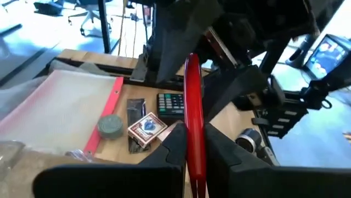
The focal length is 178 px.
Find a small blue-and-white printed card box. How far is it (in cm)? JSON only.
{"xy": [146, 127], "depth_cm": 49.1}
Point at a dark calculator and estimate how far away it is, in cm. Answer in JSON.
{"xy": [171, 104], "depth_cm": 56.0}
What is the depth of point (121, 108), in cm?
55.3
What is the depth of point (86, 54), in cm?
73.5
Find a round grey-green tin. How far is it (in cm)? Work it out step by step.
Location: (111, 126)
Opposite edges: (97, 127), (123, 127)
Apparent size = 123 - 97 = 26 px
Actual size: about 6.5 cm
Depth = focal length * actual size / apparent size = 178 * 6.5 / 26 = 44.5 cm
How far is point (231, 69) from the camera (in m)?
0.185
